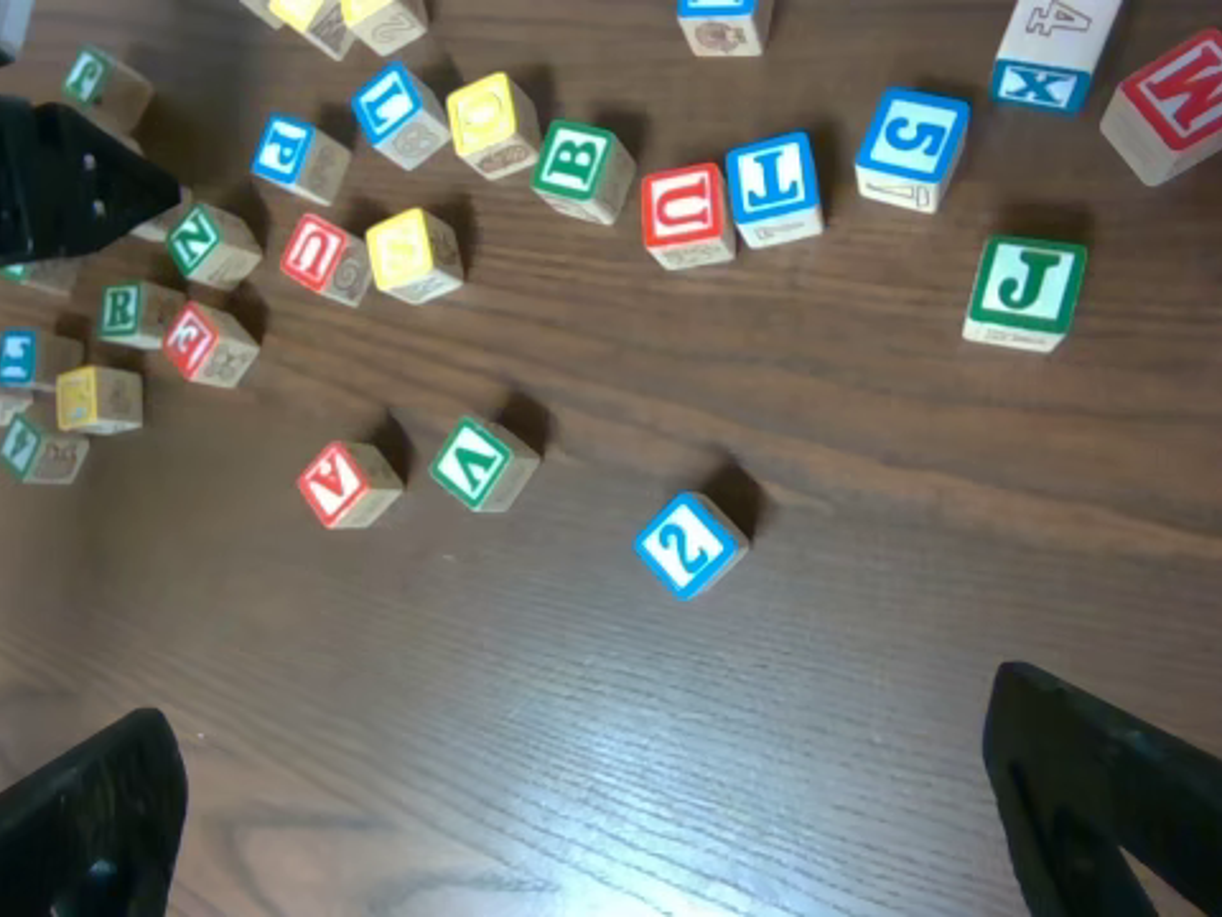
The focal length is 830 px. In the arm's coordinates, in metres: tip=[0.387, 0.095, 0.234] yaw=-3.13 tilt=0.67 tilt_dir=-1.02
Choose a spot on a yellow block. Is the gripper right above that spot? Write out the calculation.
Yellow block: at (482, 103)
Spot straight below the gripper: (797, 626)
Gap right in the image ~ -0.119 m
Gap up in the image ~ 0.219 m
Image right, in the arm's axes = (cos(yaw), sin(yaw)) = (cos(-3.13), sin(-3.13)) = (-1.000, -0.012)
Image up, in the arm's axes = (-sin(yaw), cos(yaw)) = (0.012, -1.000)
Move = gap right * image right + gap up * image up = -0.119 * (-1.000, -0.012) + 0.219 * (0.012, -1.000) = (0.122, -0.218) m
Goal = tip + move = (0.387, 0.095) + (0.122, -0.218) = (0.509, -0.123) m
Distance to move = sqrt(0.122**2 + (-0.218)**2) = 0.250 m
Lined up (within 0.02 m)? 0.250 >= 0.02, so no
